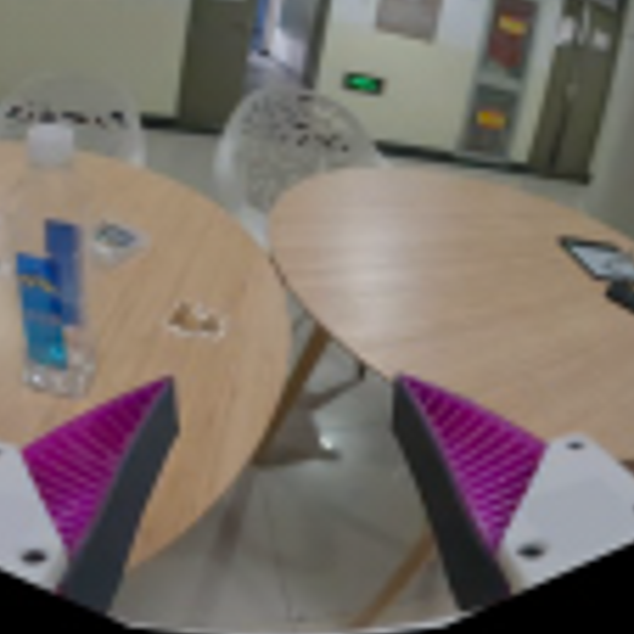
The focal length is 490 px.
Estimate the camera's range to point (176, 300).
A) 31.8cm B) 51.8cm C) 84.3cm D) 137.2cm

B) 51.8cm

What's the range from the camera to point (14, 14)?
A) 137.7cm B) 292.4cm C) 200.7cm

B) 292.4cm

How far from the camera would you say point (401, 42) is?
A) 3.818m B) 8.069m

A) 3.818m

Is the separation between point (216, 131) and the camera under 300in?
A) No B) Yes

B) Yes

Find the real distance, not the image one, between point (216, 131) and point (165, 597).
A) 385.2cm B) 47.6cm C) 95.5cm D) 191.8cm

A) 385.2cm

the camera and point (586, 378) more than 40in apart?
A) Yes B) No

B) No

